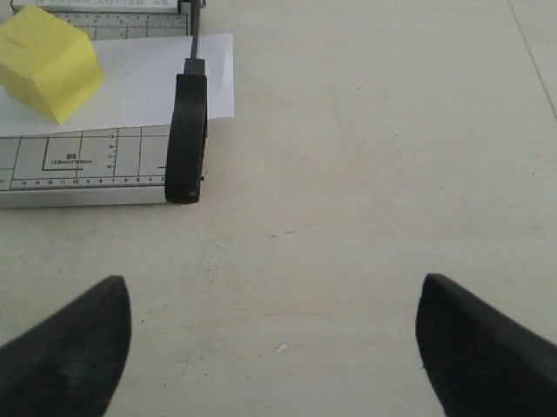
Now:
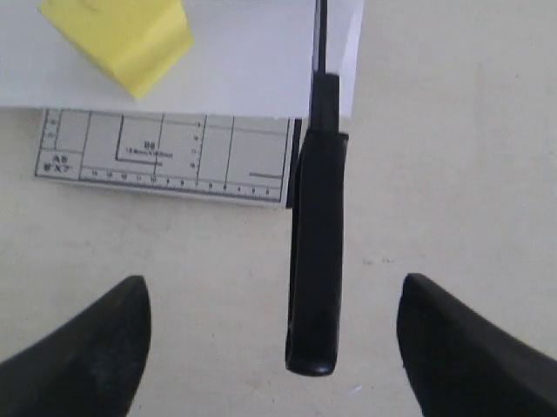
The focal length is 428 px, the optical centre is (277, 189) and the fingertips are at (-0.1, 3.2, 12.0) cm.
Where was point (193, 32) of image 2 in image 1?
[104, 71]
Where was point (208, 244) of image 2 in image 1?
[130, 241]
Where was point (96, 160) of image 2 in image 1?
[25, 173]
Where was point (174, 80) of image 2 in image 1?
[90, 107]
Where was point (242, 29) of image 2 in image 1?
[142, 68]
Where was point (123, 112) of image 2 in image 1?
[48, 134]
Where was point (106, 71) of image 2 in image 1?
[32, 97]
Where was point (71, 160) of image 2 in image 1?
[3, 175]
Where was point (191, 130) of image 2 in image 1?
[107, 140]
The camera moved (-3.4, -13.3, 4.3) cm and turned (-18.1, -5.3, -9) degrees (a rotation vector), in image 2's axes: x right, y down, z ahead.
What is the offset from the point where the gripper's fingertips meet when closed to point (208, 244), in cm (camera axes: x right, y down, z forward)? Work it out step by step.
Match in image 1: (130, 241)
Lens distortion: small
Corrected for the turn = (130, 241) rotated by (18.1, 5.3, 9) degrees = (175, 85)
Parallax in y = 85 - 244 = -159 px
Pixels from centre = 85 - 189 = -104 px
Depth = (focal length · move down - pixels from centre · move ahead) / parallax = (428 · (-13.3) - (-104) · 4.3) / (-159) = (-5692.4 - (-447.2)) / (-159) = -5245.2 / (-159) = 33.0 cm
Right of the camera = (x - centre x) · depth / focal length = (208 - 277) · 33.0 / 428 = -5.3 cm
Down from the camera = (y - centre y) · depth / focal length = (244 - 189) · 33.0 / 428 = 4.2 cm
Offset = (right, down, depth) - fingertips = (-5.3, 4.2, 33.0) - (-0.1, 3.2, 12.0) = (-5.2, 1.0, 21.0) cm
Between the fingers? no
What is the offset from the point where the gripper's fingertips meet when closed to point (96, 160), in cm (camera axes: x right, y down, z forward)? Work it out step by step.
Match in image 1: (25, 173)
Lens distortion: small
Corrected for the turn = (25, 173) rotated by (18.1, 5.3, 9) degrees = (75, -3)
Parallax in y = -3 - 160 = -163 px
Pixels from centre = -3 - 189 = -192 px
Depth = (focal length · move down - pixels from centre · move ahead) / parallax = (428 · (-13.3) - (-192) · 4.3) / (-163) = (-5692.4 - (-825.6)) / (-163) = -4866.8 / (-163) = 29.9 cm
Right of the camera = (x - centre x) · depth / focal length = (96 - 277) · 29.9 / 428 = -12.6 cm
Down from the camera = (y - centre y) · depth / focal length = (160 - 189) · 29.9 / 428 = -2.0 cm
Offset = (right, down, depth) - fingertips = (-12.6, -2.0, 29.9) - (-0.1, 3.2, 12.0) = (-12.5, -5.2, 17.9) cm
Between the fingers? no
